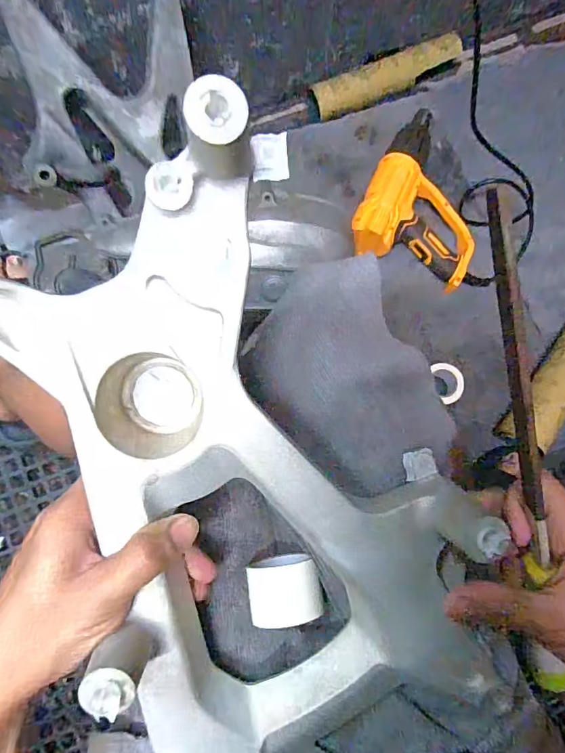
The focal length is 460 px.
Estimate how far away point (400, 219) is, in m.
0.706
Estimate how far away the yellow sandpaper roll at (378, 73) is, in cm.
80.4
